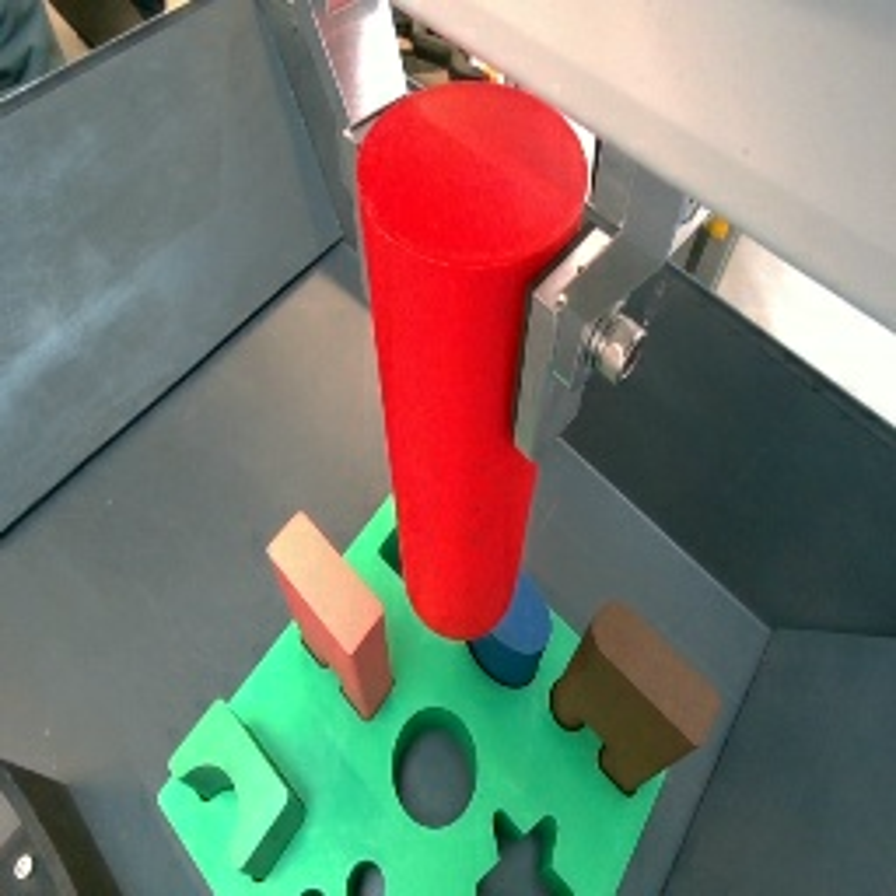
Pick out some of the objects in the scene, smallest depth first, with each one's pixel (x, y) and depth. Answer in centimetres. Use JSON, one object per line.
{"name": "brown block", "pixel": [649, 708], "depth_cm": 25.7}
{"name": "brown block", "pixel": [341, 621], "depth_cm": 26.7}
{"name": "green block", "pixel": [218, 757], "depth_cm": 28.7}
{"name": "blue block", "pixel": [512, 656], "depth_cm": 32.0}
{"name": "green puzzle board", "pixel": [334, 761], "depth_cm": 33.4}

